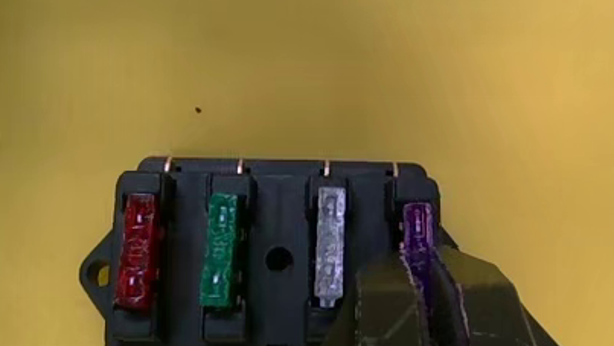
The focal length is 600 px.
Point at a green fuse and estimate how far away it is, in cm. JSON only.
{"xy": [220, 272], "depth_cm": 11.5}
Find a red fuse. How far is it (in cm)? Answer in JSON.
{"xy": [142, 233], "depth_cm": 11.7}
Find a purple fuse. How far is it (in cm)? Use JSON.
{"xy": [419, 215], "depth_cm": 11.3}
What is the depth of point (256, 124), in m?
0.149
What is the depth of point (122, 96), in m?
0.146
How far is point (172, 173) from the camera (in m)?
0.127
